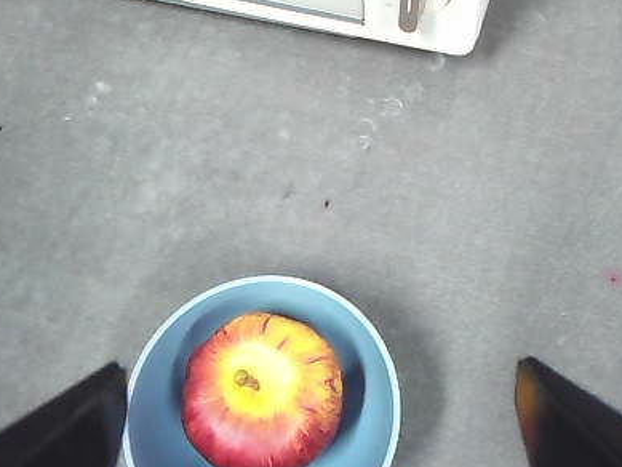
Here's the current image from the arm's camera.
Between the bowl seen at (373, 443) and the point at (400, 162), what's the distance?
It comes to 0.166m.
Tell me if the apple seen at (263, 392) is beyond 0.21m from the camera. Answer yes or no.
yes
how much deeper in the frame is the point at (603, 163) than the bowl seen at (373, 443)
The point at (603, 163) is farther by 0.078m.
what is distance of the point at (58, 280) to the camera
Roughly 0.407m from the viewpoint.
